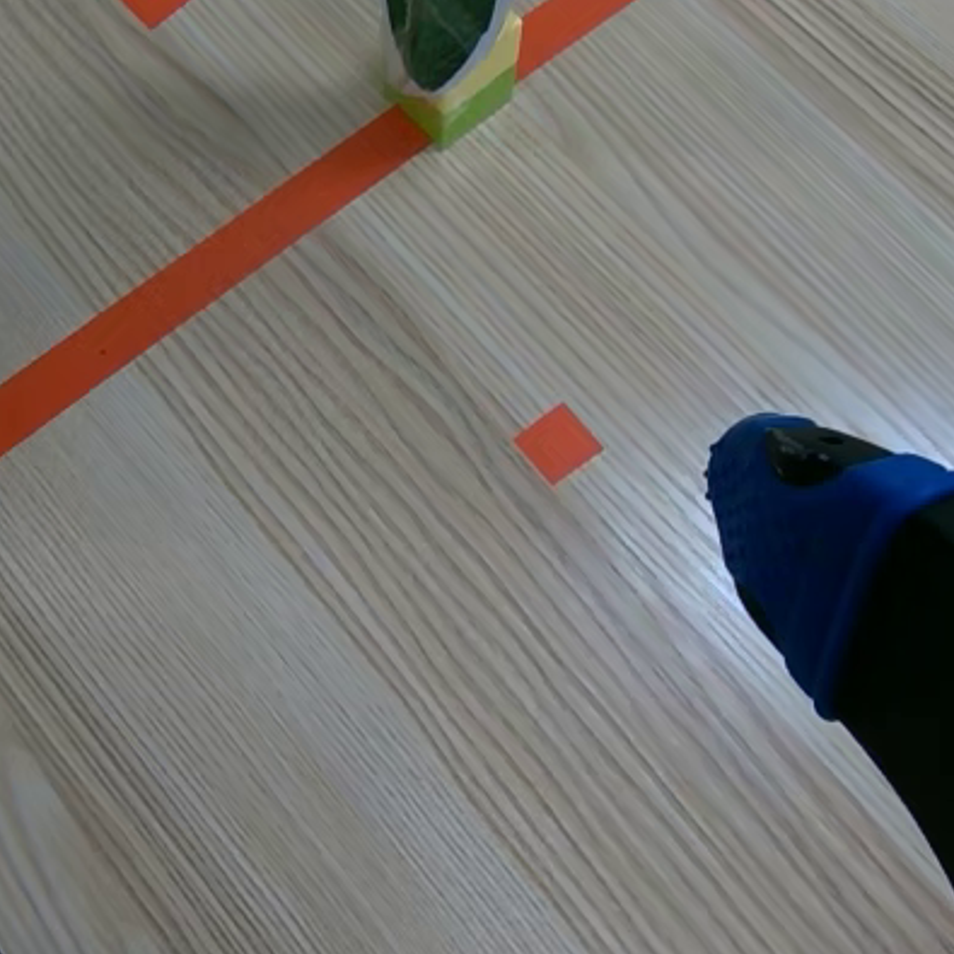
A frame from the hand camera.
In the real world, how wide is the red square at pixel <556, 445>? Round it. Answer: 2 cm.
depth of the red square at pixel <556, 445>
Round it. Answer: 29 cm.
